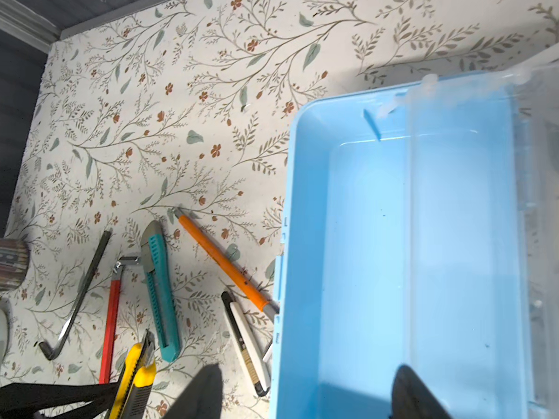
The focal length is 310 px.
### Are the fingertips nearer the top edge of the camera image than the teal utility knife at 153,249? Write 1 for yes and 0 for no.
0

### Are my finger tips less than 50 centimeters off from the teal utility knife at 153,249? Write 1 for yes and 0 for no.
1

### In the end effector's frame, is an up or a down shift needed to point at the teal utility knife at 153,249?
down

